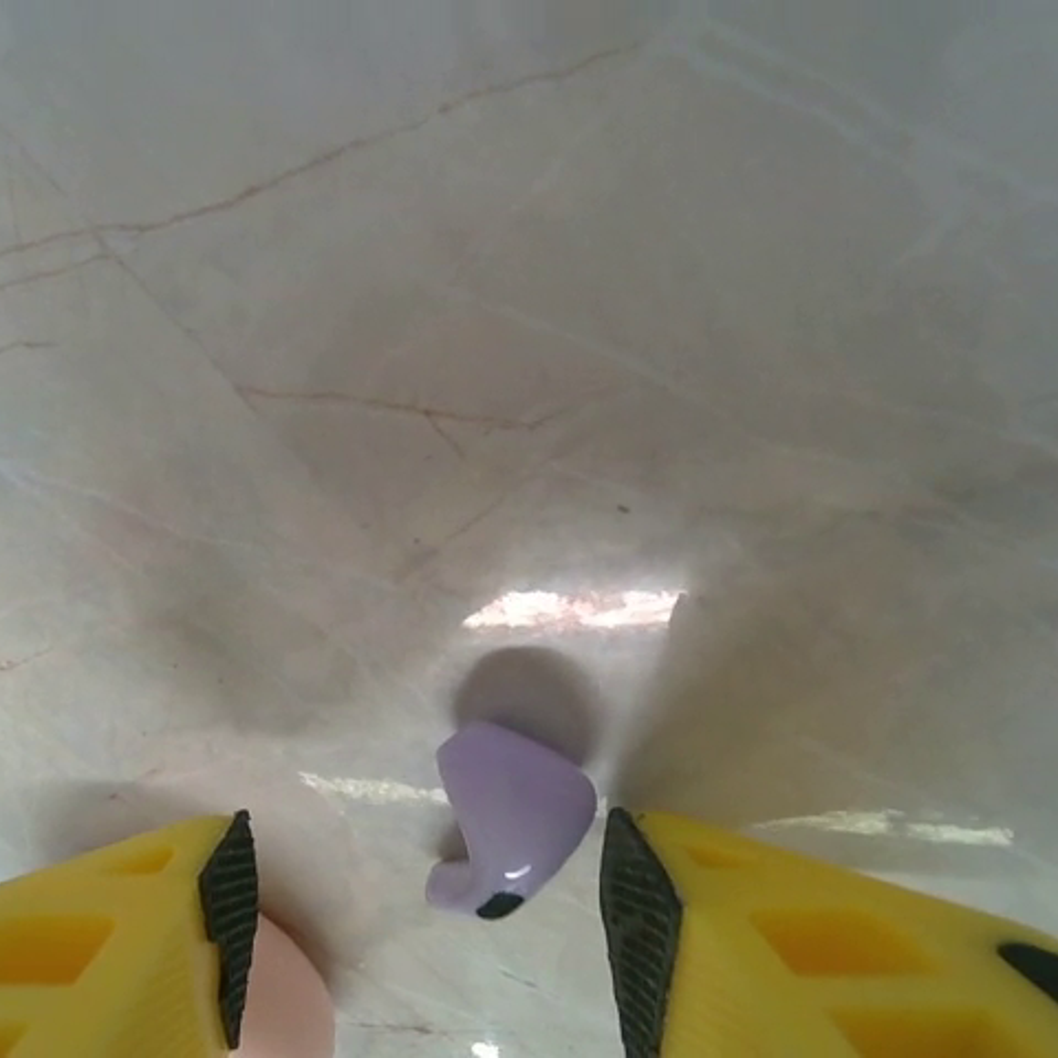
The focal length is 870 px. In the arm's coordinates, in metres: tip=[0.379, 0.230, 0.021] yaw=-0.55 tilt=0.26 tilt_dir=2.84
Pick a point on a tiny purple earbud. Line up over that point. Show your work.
Tiny purple earbud: at (523, 803)
Spot straight below the gripper: (445, 797)
Error right in the image: about 0.010 m
Error up in the image: about 0.011 m
Image right, in the arm's axes = (cos(yaw), sin(yaw)) = (cos(-0.55), sin(-0.55)) = (0.853, -0.523)
Image up, in the arm's axes = (-sin(yaw), cos(yaw)) = (0.523, 0.853)
Move = error right * image right + error up * image up = 0.010 * (0.853, -0.523) + 0.011 * (0.523, 0.853) = (0.014, 0.004) m
Goal = tip + move = (0.379, 0.230) + (0.014, 0.004) = (0.393, 0.234) m
Length of the move = sqrt(0.014^2 + 0.004^2) = 0.015 m
Lined up to begin with (within 0.02 m)? 0.015 < 0.02, so yes
